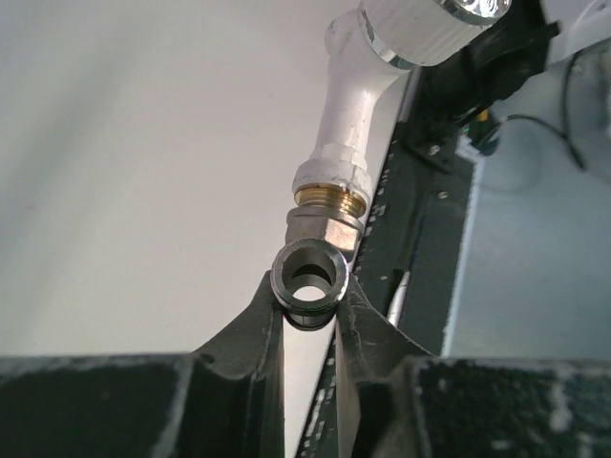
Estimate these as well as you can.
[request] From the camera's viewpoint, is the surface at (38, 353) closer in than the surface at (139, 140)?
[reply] yes
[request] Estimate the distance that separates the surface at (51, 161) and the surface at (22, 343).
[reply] 13.2 centimetres
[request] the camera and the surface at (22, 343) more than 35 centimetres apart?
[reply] no
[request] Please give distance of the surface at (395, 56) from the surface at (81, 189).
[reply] 27.0 centimetres
